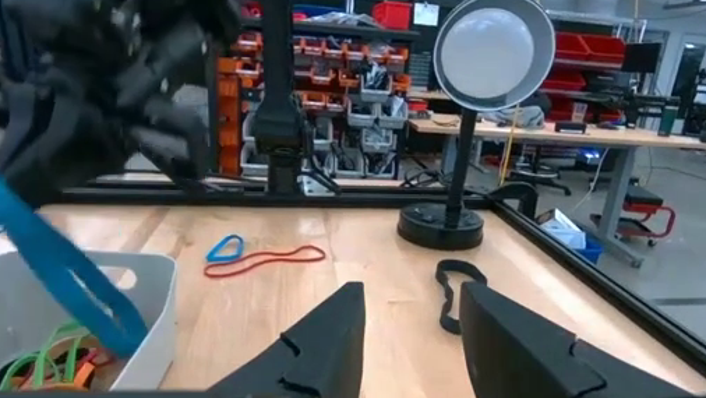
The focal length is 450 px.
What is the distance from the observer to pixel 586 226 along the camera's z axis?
2.847 m

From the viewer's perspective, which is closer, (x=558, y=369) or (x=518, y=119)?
(x=558, y=369)

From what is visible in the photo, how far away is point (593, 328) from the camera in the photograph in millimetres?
439

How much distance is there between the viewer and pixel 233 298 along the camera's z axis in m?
0.462

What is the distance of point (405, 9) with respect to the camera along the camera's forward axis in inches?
83.36

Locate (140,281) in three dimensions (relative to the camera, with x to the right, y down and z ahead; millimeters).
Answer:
(-170, 66, 364)

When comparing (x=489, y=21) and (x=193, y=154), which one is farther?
(x=489, y=21)

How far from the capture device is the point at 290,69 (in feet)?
2.234

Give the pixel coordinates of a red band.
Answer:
(278, 259)

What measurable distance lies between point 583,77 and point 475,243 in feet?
13.202

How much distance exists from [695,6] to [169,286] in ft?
18.861

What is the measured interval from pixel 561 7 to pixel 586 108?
2.216 m

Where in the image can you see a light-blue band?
(226, 252)

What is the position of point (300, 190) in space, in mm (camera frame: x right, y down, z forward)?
(-87, -13, 767)

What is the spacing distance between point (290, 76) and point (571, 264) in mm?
468

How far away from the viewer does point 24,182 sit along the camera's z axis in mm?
277

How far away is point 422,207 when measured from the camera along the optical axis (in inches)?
27.43

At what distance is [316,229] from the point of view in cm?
65.8

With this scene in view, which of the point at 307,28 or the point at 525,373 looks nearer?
the point at 525,373
